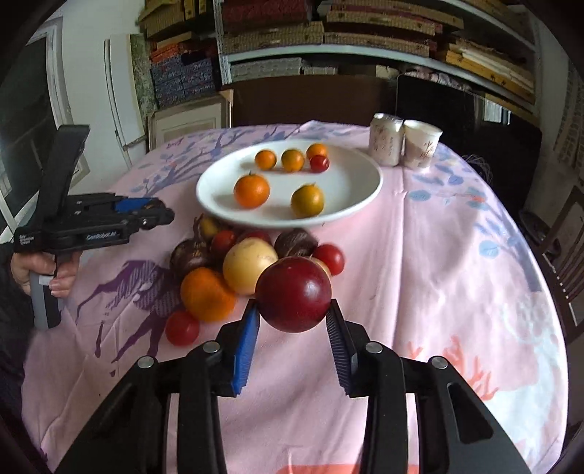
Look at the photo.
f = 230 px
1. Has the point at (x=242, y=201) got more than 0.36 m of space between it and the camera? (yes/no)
No
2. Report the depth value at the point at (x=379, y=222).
Roughly 26 cm from the viewpoint.
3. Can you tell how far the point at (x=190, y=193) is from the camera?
Around 33 cm.
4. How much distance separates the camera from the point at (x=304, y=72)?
It's roughly 91 cm from the lens.
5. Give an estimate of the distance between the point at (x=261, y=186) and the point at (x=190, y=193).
Just about 15 cm.
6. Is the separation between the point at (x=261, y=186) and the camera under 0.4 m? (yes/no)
Yes
